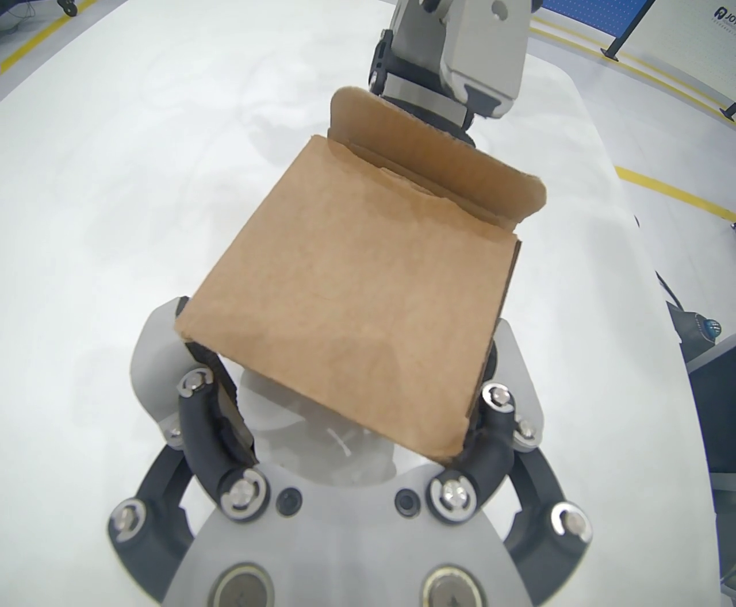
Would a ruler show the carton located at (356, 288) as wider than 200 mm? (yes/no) no
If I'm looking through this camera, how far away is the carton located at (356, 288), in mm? Roughly 81 mm from the viewpoint.
